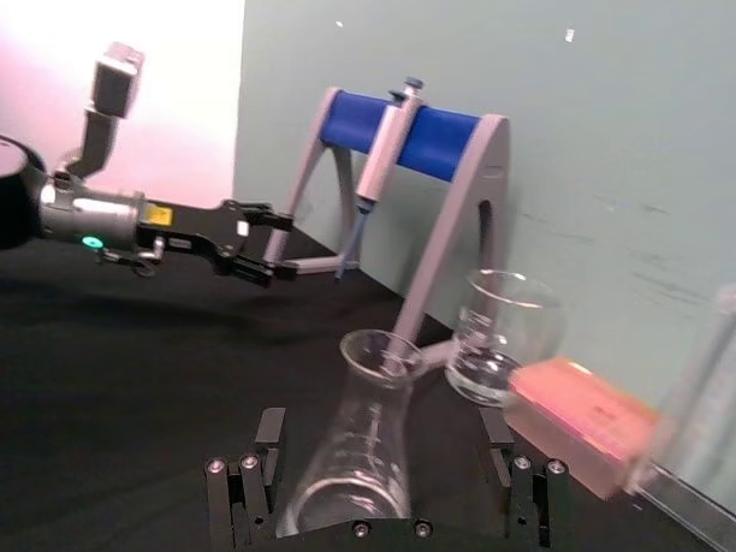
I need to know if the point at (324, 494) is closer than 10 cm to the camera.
No
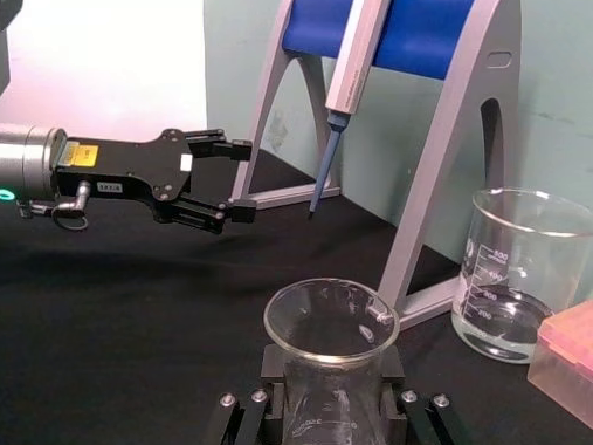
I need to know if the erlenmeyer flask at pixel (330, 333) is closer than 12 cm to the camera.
No
